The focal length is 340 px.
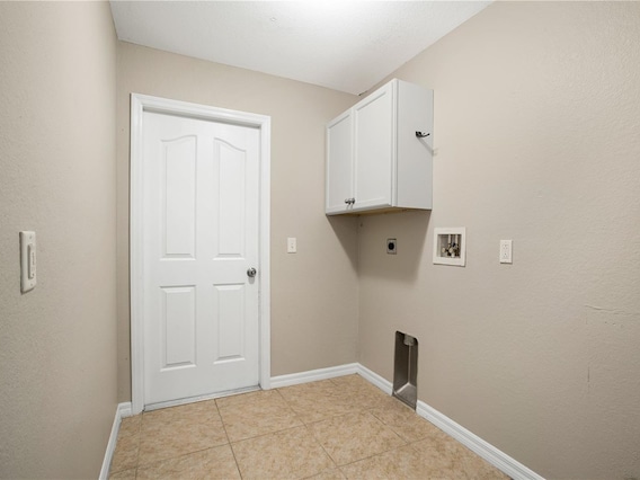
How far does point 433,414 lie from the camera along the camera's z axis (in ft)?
6.87

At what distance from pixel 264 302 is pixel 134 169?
1268 millimetres

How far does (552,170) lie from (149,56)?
2.50 m

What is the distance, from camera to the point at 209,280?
2.49m

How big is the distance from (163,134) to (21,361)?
1.96m

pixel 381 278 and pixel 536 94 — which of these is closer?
pixel 536 94

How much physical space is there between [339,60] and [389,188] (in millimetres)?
1077

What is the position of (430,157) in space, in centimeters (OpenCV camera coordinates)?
(71, -53, 212)

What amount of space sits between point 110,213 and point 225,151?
89 centimetres

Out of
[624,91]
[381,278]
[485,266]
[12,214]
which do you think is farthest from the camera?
[381,278]

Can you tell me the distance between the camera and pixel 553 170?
1.46 m

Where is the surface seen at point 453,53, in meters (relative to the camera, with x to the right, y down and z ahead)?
(0.81, -1.13, 1.99)

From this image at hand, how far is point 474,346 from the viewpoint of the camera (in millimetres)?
1842

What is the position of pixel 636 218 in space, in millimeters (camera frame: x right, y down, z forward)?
(1173, -81, 1193)

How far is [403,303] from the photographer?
7.79ft

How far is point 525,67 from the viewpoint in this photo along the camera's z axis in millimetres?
1601

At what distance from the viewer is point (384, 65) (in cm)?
246

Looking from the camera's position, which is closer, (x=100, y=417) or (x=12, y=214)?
(x=12, y=214)

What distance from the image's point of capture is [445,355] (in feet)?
6.66

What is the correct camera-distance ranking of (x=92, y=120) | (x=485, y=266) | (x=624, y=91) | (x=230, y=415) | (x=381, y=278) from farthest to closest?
(x=381, y=278) → (x=230, y=415) → (x=485, y=266) → (x=92, y=120) → (x=624, y=91)

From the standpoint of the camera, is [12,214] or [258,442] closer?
[12,214]

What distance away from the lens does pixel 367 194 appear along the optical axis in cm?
223

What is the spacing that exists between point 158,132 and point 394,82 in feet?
5.29
